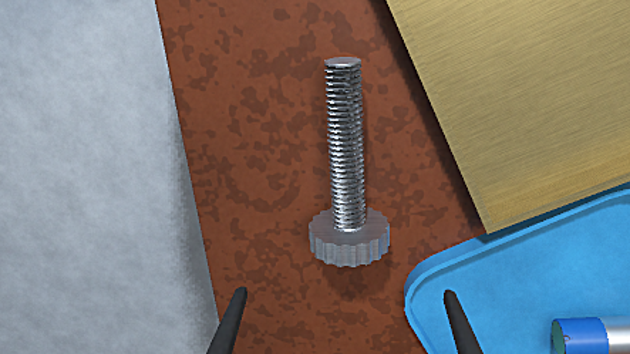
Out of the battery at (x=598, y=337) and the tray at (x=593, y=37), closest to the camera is the tray.
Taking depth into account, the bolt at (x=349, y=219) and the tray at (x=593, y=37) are 6.5in apart.
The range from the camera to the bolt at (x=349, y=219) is 11.1in.
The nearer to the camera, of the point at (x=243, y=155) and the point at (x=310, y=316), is the point at (x=243, y=155).
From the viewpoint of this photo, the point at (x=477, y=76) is 10.5in away.
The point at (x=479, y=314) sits 13.2in from the camera.
